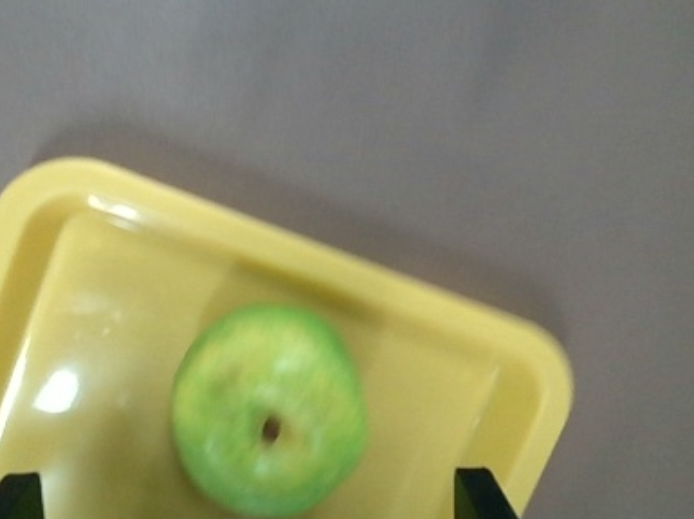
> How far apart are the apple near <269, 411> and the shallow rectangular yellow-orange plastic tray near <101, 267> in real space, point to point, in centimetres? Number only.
10.2
